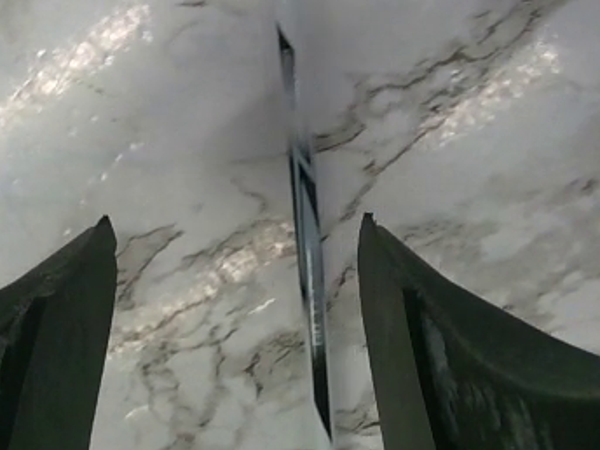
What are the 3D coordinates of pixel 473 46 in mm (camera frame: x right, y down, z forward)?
(46, -47, 180)

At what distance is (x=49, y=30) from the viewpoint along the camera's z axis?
0.585ft

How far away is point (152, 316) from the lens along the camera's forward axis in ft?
0.689

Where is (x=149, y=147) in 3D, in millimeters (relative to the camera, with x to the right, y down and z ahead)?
(-43, -22, 190)

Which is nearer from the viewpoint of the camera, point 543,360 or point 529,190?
point 543,360

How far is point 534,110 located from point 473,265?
1.88 inches

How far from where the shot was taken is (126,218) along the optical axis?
0.651 ft

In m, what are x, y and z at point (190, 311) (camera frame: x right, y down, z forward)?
(-0.033, 0.026, 0.209)

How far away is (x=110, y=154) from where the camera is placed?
191 mm

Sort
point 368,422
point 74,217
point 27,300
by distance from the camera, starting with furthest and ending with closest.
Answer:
point 368,422, point 74,217, point 27,300

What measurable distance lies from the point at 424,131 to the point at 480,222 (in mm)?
31

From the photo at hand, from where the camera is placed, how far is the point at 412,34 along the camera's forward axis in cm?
17.9

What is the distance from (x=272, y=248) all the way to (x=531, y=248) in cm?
7.4

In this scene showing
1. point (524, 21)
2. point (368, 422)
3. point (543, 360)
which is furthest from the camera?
point (368, 422)

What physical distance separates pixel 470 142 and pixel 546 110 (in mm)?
22

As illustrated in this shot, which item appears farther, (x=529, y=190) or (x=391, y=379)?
(x=529, y=190)

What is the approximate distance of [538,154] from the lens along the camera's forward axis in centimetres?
19.1

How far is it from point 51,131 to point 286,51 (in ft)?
0.234

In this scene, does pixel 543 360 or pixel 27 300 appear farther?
pixel 27 300

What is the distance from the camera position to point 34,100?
0.185m

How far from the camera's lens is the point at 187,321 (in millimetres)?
210

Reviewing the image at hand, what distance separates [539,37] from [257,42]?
0.244ft

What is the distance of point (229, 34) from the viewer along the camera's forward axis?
179mm
